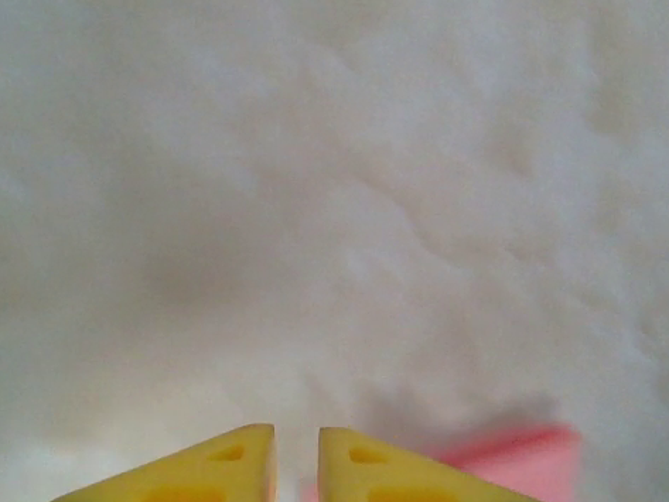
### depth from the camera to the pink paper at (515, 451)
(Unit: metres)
0.17m

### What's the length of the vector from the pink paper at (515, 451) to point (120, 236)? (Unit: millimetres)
135mm

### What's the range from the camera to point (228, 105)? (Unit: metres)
0.11m

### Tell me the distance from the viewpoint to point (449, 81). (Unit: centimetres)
15cm

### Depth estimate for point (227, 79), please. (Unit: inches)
4in

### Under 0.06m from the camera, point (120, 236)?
no

